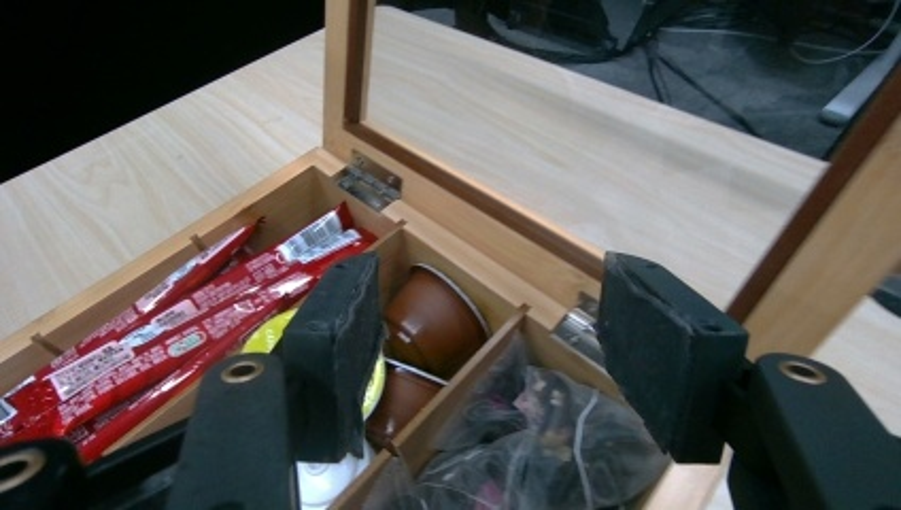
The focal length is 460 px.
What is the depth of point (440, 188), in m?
0.20
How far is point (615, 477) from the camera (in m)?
0.15
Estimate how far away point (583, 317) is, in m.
0.17
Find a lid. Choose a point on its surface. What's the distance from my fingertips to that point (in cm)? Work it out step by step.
Where the fingertips would meet: at (486, 281), depth: about 11.2 cm
Lid: at (583, 164), depth: about 33.8 cm
Forward = object depth - fingertip depth = 33.8 - 11.2 = 22.6 cm
Right of the fingertips: about 8.9 cm
Down from the fingertips: about -7.2 cm
Total distance = sqrt(forward^2 + right^2 + down^2) = sqrt(22.6^2 + 8.9^2 + (-7.2)^2) = 25.3 cm
